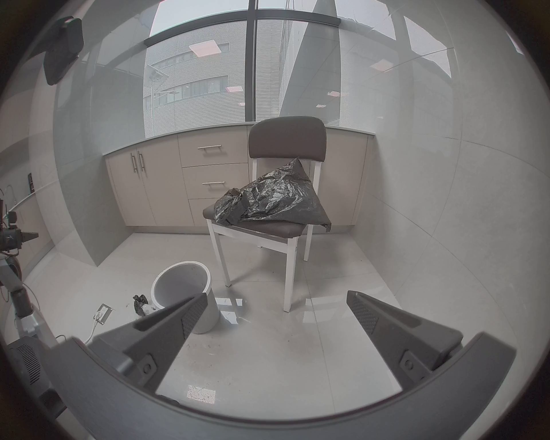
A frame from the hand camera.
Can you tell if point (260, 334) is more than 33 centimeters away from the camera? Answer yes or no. Yes
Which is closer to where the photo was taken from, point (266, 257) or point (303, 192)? point (303, 192)
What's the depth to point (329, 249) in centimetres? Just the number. 100.2
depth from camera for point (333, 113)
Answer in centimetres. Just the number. 114.4
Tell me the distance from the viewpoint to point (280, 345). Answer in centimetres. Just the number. 47.8
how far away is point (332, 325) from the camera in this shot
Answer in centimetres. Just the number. 54.1
